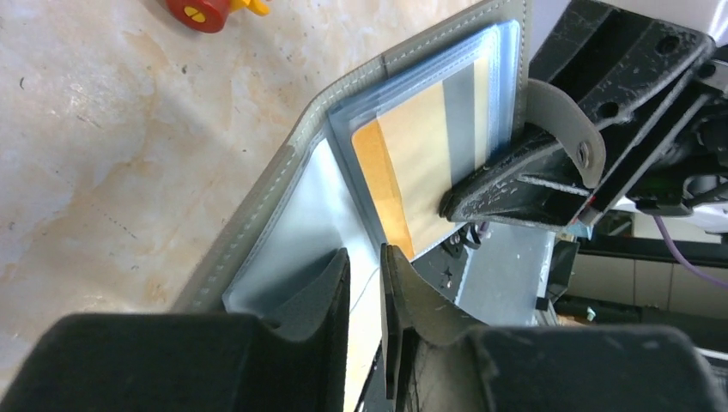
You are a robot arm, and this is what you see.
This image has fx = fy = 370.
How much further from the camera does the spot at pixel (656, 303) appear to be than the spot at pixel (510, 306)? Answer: around 3113 millimetres
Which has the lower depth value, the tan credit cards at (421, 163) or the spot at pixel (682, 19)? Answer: the tan credit cards at (421, 163)
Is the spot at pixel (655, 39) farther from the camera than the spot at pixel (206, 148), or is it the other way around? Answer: the spot at pixel (206, 148)
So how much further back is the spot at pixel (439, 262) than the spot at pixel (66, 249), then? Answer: around 267 millimetres
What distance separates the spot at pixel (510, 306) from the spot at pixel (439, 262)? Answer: around 307 millimetres
